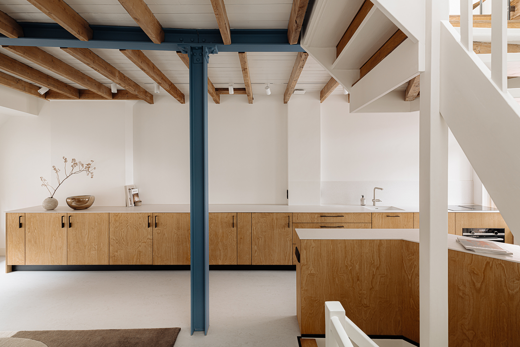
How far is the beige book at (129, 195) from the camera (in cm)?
413.5
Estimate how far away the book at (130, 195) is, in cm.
413.5
